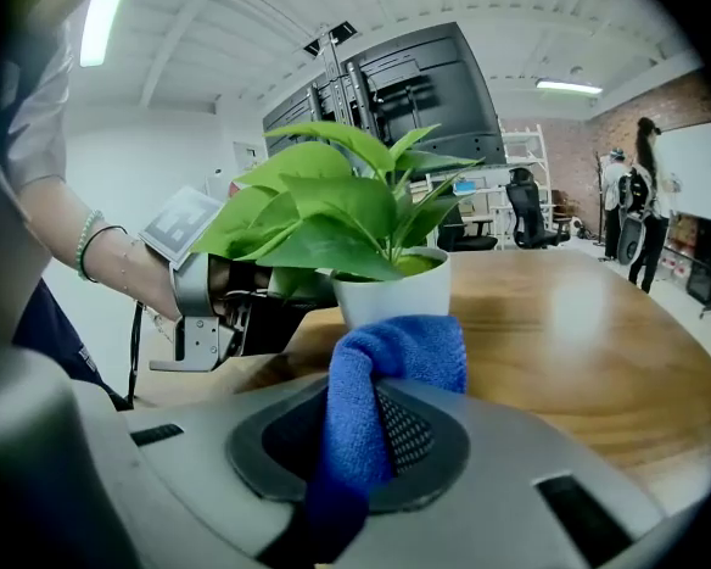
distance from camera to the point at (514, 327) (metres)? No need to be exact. 0.15 metres
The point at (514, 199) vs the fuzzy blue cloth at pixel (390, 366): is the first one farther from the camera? yes
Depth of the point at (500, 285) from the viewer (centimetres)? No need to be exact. 22 centimetres
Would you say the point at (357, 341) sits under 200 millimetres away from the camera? yes
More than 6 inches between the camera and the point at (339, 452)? no
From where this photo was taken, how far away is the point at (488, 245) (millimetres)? 1538 millimetres
